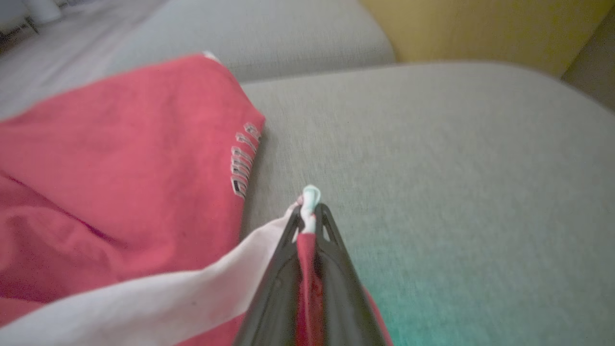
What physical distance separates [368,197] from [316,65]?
1.128 ft

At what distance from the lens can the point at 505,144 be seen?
0.590 feet

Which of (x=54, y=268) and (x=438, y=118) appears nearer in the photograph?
(x=54, y=268)

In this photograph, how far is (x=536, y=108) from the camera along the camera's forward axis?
8.54 inches

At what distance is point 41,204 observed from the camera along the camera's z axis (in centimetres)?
10.7

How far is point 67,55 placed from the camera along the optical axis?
1.445 meters

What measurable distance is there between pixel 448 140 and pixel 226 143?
0.543ft

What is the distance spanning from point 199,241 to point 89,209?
5.2 cm

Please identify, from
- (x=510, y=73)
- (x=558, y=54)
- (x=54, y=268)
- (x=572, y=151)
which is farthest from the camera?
(x=558, y=54)

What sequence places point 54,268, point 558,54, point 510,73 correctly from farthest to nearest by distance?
point 558,54 → point 510,73 → point 54,268

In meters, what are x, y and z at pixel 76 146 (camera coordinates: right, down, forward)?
(-0.126, -0.025, 0.124)

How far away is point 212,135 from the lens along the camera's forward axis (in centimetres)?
14.2

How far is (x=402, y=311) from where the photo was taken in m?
0.111

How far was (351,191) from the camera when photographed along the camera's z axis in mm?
154

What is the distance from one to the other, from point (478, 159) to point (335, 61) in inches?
12.81

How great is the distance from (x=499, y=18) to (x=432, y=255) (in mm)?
434

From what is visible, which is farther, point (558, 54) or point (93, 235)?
point (558, 54)

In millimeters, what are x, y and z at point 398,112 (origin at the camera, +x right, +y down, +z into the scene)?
(81, -72, 212)

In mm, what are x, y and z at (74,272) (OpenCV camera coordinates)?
(-101, 35, 98)

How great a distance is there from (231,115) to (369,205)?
0.352ft

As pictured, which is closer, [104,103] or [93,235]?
[93,235]

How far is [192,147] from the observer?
13.3cm

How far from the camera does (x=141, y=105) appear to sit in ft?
0.463
